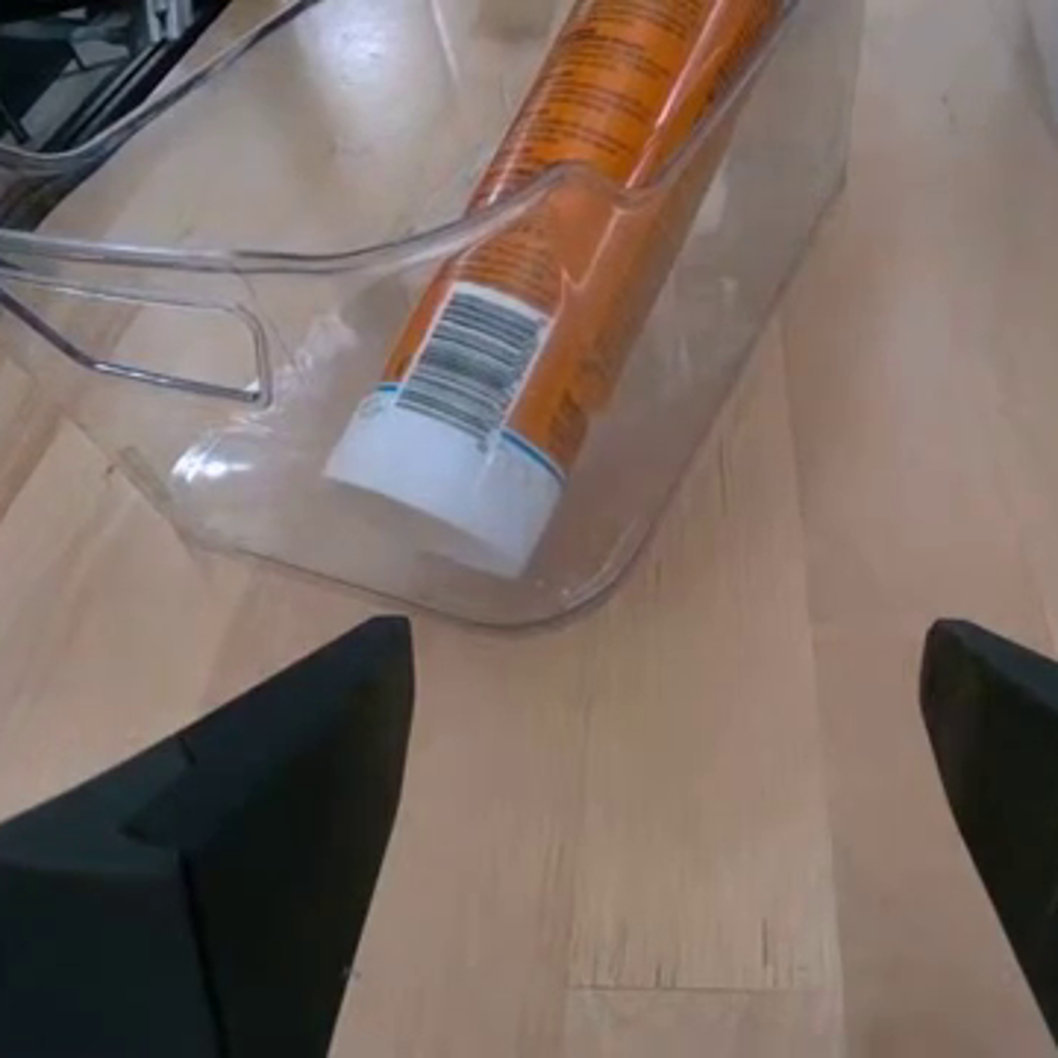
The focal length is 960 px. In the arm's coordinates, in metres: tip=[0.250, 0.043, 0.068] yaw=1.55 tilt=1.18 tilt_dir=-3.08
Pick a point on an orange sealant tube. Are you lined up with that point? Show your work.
Orange sealant tube: at (465, 436)
Going straight down, the gripper lands at: (723, 970)
Error right in the image: about -0.037 m
Error up in the image: about 0.083 m
Image right, in the arm's axes = (cos(yaw), sin(yaw)) = (cos(1.55), sin(1.55)) = (0.021, 1.000)
Image up, in the arm's axes = (-sin(yaw), cos(yaw)) = (-1.000, 0.021)
Move = error right * image right + error up * image up = -0.037 * (0.021, 1.000) + 0.083 * (-1.000, 0.021) = (-0.084, -0.035) m
Goal = tip + move = (0.250, 0.043) + (-0.084, -0.035) = (0.166, 0.008) m
Distance to move = sqrt((-0.084)^2 + (-0.035)^2) = 0.091 m
Lined up (within 0.02 m)? 0.091 >= 0.02, so no
